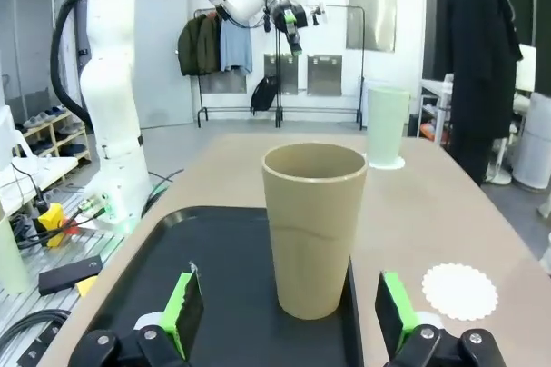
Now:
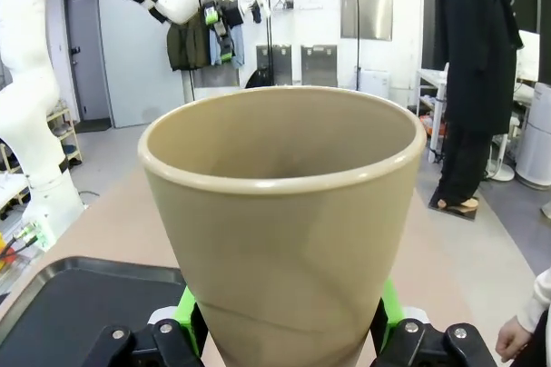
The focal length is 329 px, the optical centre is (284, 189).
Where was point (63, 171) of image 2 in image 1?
[140, 144]
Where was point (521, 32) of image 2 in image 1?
[521, 45]
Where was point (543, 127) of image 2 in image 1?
[538, 134]
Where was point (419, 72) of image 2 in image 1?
[421, 82]
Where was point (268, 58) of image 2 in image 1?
[275, 66]
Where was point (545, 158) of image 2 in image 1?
[540, 163]
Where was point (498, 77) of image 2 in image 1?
[500, 87]
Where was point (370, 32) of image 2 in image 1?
[374, 43]
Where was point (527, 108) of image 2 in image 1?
[523, 117]
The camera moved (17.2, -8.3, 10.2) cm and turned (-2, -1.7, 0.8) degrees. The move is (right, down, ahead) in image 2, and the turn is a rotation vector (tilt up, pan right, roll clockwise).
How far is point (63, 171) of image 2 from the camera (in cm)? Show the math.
Match in image 1: (140, 144)
Lens distortion: too large to triangulate
Depth by eye ≈ 61.4 cm
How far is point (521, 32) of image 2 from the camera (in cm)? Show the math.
Match in image 1: (521, 45)
Lens distortion: too large to triangulate
Depth by eye ≈ 188.8 cm
